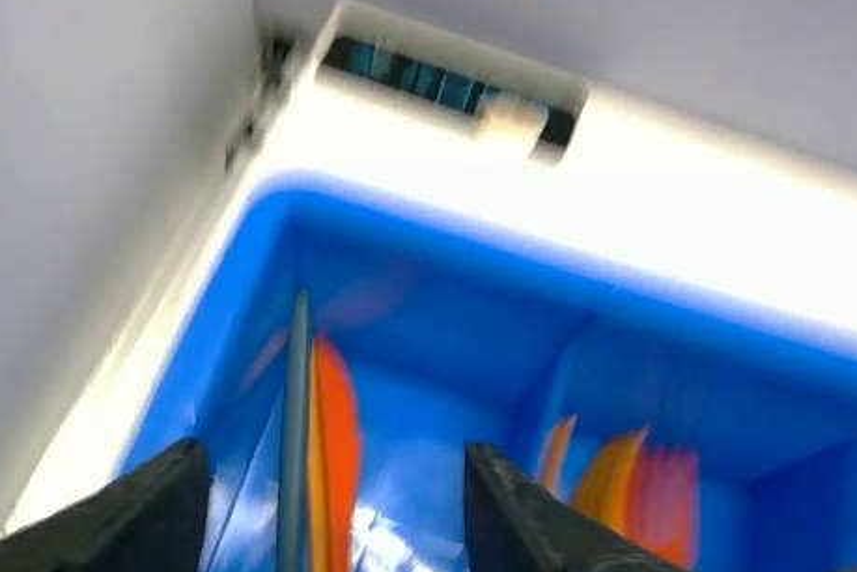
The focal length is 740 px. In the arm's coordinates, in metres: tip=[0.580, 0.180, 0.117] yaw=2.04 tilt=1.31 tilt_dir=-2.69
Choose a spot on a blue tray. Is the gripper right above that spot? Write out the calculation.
Blue tray: pixel (831, 442)
Where the gripper would land: (321, 547)
Error right in the image ≈ 0.141 m
Error up in the image ≈ 0.022 m
Image right, in the arm's axes = (cos(yaw), sin(yaw)) = (cos(2.04), sin(2.04)) = (-0.452, 0.892)
Image up, in the arm's axes = (-sin(yaw), cos(yaw)) = (-0.892, -0.452)
Move = error right * image right + error up * image up = 0.141 * (-0.452, 0.892) + 0.022 * (-0.892, -0.452) = (-0.083, 0.116) m
Goal = tip + move = (0.580, 0.180) + (-0.083, 0.116) = (0.497, 0.296) m
Distance to move = sqrt((-0.083)^2 + 0.116^2) = 0.143 m
Lined up (within 0.02 m)? 0.143 >= 0.02, so no
